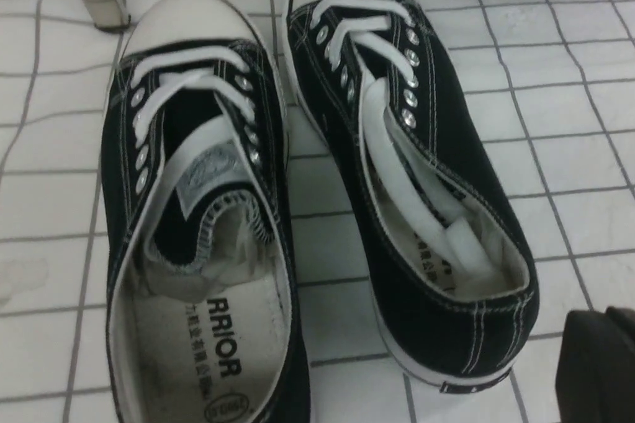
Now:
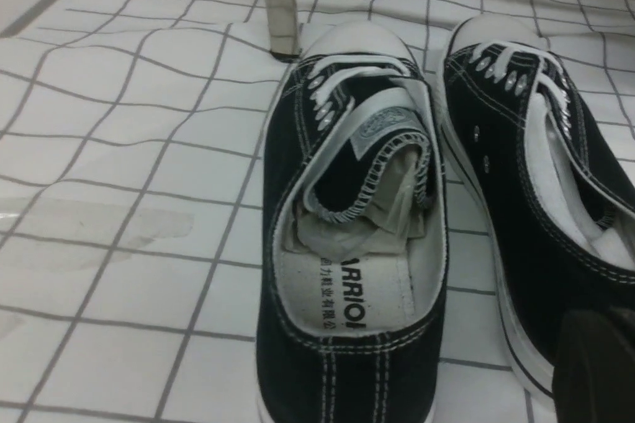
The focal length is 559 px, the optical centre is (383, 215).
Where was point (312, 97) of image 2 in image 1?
[134, 123]
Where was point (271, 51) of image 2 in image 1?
[95, 24]
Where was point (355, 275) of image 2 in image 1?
[222, 306]
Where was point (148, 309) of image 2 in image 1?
[22, 378]
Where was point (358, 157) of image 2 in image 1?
[185, 217]
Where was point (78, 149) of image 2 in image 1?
out of view
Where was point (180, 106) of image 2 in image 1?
[5, 120]
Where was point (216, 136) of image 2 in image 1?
[54, 153]
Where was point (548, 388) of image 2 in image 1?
[420, 376]
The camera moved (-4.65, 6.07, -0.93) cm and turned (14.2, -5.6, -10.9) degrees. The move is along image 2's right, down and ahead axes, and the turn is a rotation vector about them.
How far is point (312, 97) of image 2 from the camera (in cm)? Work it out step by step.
In image 1: (134, 123)
Lens distortion: small
Without the rotation = (134, 123) rotated by (-14.2, 5.6, 10.9) degrees = (208, 225)
Shift in y = 225 - 97 = 128 px
Pixels from centre = 225 - 215 = 10 px
Depth = (focal length * move down - pixels from centre * move ahead) / shift = (559 * 6.07 - 10 * (-0.93)) / 128 = (3393.13 - (-9.3)) / 128 = 3402.43 / 128 = 26.6 cm
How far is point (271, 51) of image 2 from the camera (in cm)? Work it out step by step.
In image 1: (95, 24)
Lens distortion: small
Without the rotation = (95, 24) rotated by (-14.2, 5.6, 10.9) degrees = (200, 133)
Shift in y = 133 - 51 = 82 px
Pixels from centre = 133 - 215 = -82 px
Depth = (focal length * move down - pixels from centre * move ahead) / shift = (559 * 6.07 - (-82) * (-0.93)) / 82 = (3393.13 - 76.26) / 82 = 3316.87 / 82 = 40.4 cm
